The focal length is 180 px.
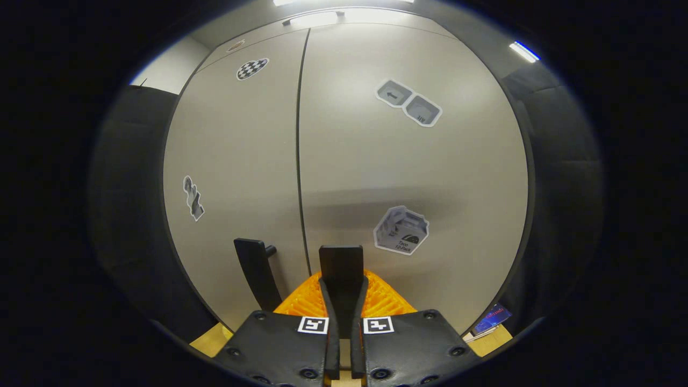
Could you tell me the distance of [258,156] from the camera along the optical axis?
144mm

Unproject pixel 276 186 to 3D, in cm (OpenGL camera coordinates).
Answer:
(-6.2, 1.1, -14.5)

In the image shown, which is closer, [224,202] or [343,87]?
[343,87]

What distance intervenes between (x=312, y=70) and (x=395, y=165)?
0.141 meters

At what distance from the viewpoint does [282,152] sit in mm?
142

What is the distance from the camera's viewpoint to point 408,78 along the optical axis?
122 mm

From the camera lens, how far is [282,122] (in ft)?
0.456

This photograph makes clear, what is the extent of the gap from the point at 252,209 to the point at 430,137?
0.181 metres

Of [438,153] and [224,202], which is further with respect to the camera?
[224,202]

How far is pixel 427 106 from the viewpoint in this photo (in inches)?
4.89

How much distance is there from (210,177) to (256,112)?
0.318ft

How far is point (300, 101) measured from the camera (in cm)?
13.5

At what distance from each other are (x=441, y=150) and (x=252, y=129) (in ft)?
0.596

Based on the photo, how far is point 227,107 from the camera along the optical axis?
0.142 metres

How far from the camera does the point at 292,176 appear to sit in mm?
143

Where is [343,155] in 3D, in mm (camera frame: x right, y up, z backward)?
(-2, 39, -137)

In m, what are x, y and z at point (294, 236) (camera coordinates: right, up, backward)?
(-0.048, -0.041, -0.153)

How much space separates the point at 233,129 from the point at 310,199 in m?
0.125

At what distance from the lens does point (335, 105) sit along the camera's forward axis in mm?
132

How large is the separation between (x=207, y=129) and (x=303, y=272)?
224 millimetres
